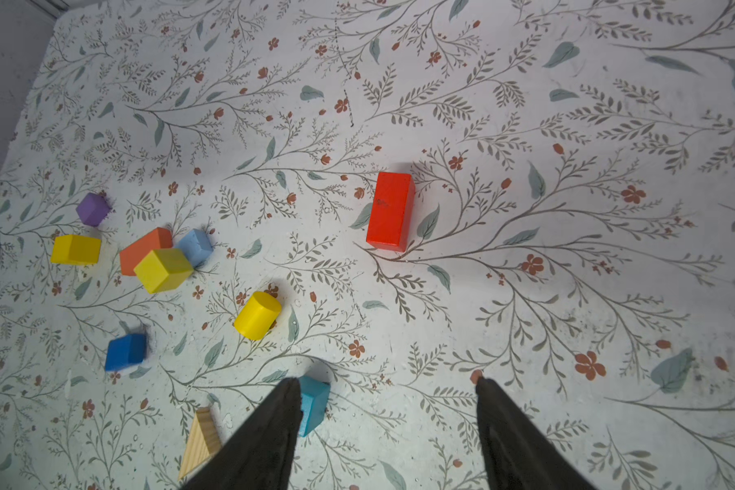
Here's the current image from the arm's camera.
Q: Check: the blue cube at column 125, row 353 lies to the left of the end effector? True or false?
A: True
Q: Along the approach direction, how far must the gripper still advance to reach the blue cube at column 125, row 353 (mm)?
A: About 147 millimeters
Q: How far is the yellow cylinder at column 259, row 313 from the end effector fingertips (mm)?
A: About 190 millimeters
Q: How far back from the lens is the skewed top yellow cube at column 163, row 269 (mm)?
A: About 264 millimeters
